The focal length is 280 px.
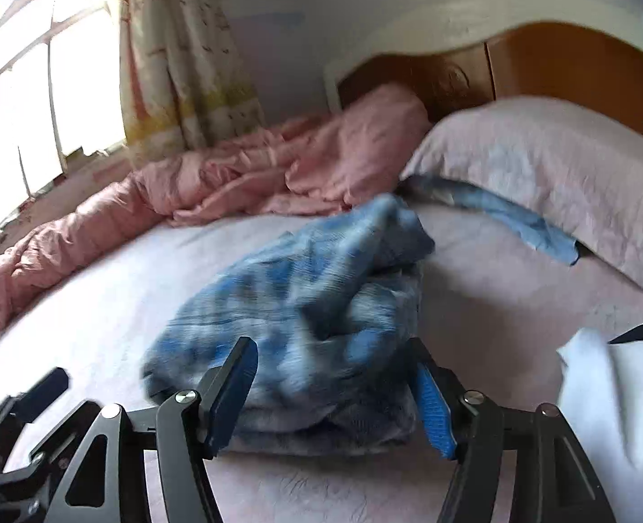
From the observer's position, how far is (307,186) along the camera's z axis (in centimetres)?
54.6

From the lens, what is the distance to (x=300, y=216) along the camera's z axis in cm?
52.1

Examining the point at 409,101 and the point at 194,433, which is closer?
the point at 194,433

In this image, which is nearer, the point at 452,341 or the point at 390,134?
the point at 452,341

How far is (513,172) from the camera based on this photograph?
10.32 inches

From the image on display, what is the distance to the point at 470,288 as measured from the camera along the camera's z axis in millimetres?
243

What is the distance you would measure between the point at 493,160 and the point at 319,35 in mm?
1291

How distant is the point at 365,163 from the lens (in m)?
0.451

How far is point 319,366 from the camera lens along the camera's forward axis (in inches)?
4.28

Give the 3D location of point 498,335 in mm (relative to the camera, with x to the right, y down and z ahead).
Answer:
(142, 58, 184)

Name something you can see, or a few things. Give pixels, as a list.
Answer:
- white garment (624, 394)
- window (37, 101)

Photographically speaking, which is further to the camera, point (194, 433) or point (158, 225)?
point (158, 225)

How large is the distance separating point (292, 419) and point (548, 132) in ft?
1.252

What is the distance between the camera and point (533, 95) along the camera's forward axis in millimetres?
440

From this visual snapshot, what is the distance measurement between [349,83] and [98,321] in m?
1.231

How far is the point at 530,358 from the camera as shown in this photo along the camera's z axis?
0.507 ft

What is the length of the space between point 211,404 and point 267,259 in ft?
0.419

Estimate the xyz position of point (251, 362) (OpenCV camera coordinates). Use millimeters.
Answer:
(-28, 40, 102)
